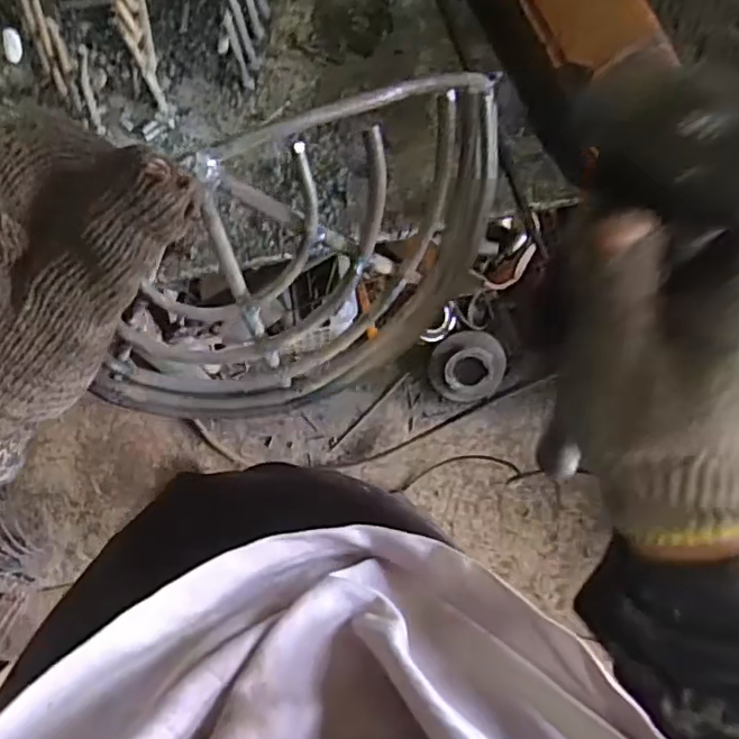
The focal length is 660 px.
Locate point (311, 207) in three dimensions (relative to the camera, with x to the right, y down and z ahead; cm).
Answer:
(-1.9, -4.8, 20.8)

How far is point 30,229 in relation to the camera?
0.592 ft

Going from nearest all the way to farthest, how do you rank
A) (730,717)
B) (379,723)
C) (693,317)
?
1. (379,723)
2. (693,317)
3. (730,717)

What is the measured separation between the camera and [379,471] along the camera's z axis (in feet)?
4.203

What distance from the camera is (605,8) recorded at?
1.365ft

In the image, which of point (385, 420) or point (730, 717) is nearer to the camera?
point (730, 717)

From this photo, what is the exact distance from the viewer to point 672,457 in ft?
0.839

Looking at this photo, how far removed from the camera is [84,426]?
4.173ft

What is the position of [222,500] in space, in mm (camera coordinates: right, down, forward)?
(-88, 79, 377)

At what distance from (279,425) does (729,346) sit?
3.640ft

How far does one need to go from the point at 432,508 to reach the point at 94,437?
694mm

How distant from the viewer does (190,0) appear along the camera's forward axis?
47.0cm

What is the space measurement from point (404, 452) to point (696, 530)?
3.401ft

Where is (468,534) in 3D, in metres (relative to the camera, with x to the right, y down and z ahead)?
(0.179, 0.324, 1.313)

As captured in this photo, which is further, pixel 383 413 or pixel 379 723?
pixel 383 413

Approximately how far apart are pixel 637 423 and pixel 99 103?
15.65 inches

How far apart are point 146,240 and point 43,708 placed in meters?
0.136

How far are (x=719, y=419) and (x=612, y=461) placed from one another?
0.119 ft

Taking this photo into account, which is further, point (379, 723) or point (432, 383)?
point (432, 383)

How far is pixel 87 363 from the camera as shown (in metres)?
0.200

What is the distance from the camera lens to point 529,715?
0.230 meters

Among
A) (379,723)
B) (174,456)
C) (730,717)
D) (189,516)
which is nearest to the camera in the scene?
(379,723)

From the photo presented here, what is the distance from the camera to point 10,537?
1.159 m
